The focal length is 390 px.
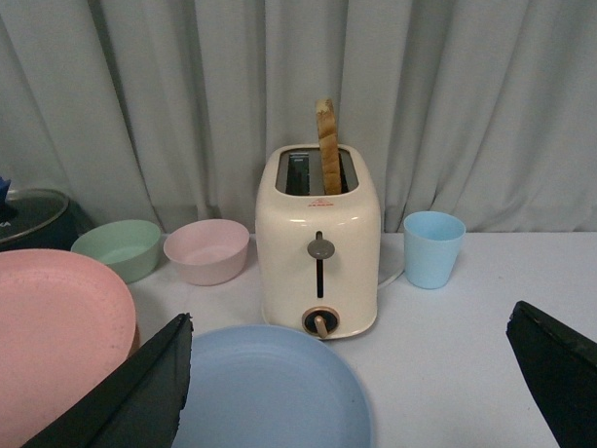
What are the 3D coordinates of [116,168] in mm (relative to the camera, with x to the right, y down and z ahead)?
(-264, -81, 565)

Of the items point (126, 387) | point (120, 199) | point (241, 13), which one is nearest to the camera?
point (126, 387)

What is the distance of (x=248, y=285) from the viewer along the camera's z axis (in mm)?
521

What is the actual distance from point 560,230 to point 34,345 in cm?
73.6

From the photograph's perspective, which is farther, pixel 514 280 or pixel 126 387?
pixel 514 280

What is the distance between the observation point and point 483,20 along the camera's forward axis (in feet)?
1.41

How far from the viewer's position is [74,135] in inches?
21.00

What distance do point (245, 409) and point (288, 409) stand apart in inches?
1.58

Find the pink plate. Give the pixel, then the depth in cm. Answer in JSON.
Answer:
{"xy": [49, 342], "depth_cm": 39.4}

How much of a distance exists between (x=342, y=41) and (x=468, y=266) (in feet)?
1.14

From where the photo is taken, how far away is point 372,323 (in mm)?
429

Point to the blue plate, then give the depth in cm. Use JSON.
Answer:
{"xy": [268, 393], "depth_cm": 37.1}

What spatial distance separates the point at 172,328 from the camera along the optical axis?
9.2cm

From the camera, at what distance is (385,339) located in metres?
0.43

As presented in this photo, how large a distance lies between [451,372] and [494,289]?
16.3 centimetres

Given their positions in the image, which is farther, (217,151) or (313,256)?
(217,151)

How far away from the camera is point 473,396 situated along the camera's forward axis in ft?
1.21

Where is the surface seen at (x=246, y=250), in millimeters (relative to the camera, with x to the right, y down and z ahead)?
(-72, 37, 542)

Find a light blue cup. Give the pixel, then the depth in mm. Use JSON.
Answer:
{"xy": [432, 247], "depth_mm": 467}

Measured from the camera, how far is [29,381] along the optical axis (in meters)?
0.37
